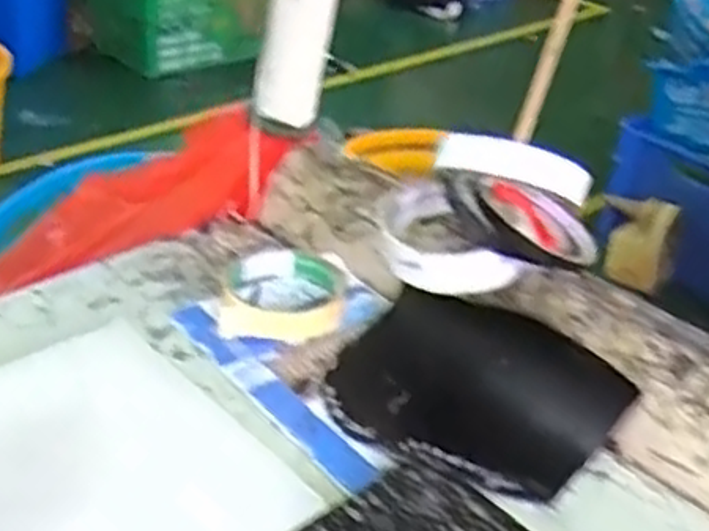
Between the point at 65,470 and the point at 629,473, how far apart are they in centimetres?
31.9

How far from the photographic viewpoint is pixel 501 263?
1.896ft

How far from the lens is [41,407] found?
0.525 meters

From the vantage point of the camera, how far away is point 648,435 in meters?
0.574

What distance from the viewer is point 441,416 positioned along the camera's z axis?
581mm

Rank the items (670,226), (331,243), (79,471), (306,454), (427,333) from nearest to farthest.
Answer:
(79,471) < (306,454) < (427,333) < (331,243) < (670,226)

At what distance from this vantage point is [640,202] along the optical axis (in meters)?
2.264

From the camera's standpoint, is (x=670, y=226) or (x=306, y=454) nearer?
(x=306, y=454)

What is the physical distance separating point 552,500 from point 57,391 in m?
0.286

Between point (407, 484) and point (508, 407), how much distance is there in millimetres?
111

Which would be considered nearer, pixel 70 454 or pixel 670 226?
pixel 70 454

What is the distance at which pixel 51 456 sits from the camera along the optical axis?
50.4 centimetres

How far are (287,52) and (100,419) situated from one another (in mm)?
300

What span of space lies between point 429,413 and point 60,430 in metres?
0.217

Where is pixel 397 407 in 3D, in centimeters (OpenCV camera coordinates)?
(2.6, 8.6, 58.1)

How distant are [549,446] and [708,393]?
0.305ft

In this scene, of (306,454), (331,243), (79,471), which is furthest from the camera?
(331,243)

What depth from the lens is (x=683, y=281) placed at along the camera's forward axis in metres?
2.216

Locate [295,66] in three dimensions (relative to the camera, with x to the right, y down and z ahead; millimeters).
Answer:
(-43, -144, 696)

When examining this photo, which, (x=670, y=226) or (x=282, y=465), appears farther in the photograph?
(x=670, y=226)

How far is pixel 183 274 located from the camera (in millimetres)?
709

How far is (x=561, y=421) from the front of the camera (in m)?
0.583

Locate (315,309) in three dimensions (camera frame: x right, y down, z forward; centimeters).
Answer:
(-2.6, 3.0, 65.1)
